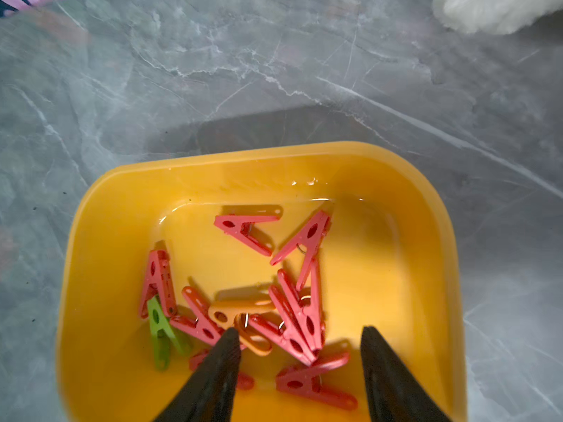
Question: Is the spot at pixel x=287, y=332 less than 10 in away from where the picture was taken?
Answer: Yes.

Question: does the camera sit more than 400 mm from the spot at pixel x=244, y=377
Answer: No.

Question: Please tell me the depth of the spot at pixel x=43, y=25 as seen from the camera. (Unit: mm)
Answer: The depth is 363 mm.

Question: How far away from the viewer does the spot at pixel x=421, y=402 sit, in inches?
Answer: The spot at pixel x=421, y=402 sits about 2.3 in away.

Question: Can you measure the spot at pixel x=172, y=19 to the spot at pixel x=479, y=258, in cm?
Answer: My estimate is 36.0 cm.

